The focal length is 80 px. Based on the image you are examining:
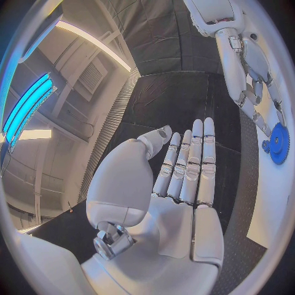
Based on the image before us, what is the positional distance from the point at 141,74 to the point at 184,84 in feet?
2.86

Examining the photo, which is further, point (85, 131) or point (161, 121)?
point (85, 131)

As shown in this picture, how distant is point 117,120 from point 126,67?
3.666ft

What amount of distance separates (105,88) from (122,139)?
1431 mm

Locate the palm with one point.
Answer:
(179, 202)

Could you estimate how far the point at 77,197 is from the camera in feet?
3.99

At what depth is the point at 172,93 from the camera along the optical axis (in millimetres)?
898

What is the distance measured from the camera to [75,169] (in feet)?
4.28

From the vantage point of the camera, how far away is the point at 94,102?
1566mm

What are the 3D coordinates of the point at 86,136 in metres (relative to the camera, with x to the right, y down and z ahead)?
(-1.324, -0.196, 1.492)

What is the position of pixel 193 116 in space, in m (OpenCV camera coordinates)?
(0.428, -0.242, 0.705)

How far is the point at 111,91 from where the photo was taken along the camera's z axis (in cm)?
174.1

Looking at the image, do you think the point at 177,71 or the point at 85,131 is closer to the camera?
the point at 177,71

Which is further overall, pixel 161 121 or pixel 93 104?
pixel 93 104

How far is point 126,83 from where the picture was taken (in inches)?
66.49

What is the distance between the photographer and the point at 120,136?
1083 mm

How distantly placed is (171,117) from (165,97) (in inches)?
10.29

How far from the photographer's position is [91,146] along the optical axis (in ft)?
4.96
